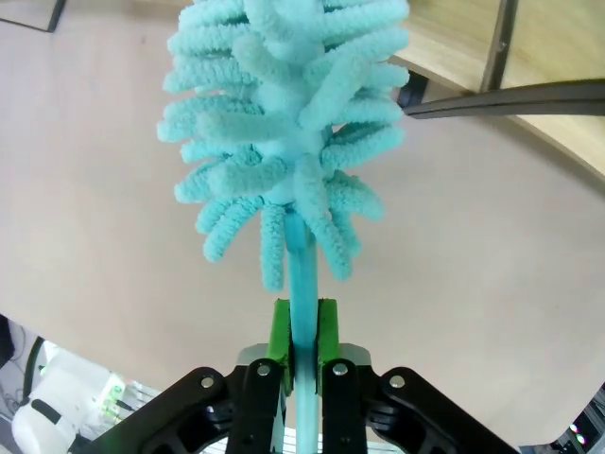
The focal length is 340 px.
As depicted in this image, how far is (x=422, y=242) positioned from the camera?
34.9 centimetres

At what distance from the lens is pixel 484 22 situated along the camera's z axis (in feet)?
0.46

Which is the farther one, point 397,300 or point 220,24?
point 397,300

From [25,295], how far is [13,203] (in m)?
0.14

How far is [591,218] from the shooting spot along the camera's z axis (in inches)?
13.19

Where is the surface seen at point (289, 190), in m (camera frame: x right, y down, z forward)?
(-0.004, -0.013, 0.098)

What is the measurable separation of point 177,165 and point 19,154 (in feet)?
0.78

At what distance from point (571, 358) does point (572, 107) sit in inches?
21.53

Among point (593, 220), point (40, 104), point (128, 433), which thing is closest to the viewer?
point (128, 433)

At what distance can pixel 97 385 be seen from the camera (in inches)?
20.57

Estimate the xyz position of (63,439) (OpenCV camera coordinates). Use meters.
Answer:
(-0.402, 0.345, 0.395)

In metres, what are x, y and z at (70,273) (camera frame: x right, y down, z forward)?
(-0.301, 0.052, 0.370)

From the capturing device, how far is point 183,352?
0.40m

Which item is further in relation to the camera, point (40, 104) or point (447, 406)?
point (40, 104)

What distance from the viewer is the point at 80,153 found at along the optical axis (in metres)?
0.32

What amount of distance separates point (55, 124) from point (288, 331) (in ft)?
1.24

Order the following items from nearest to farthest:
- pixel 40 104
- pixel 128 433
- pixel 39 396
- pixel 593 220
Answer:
pixel 128 433, pixel 40 104, pixel 593 220, pixel 39 396

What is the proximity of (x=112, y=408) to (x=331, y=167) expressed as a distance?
27.61 inches

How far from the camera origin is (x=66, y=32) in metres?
0.27

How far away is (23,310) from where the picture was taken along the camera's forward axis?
39.4 centimetres

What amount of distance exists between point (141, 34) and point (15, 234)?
12.54 inches

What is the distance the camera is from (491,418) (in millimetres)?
447

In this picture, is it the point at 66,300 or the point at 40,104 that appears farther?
the point at 66,300
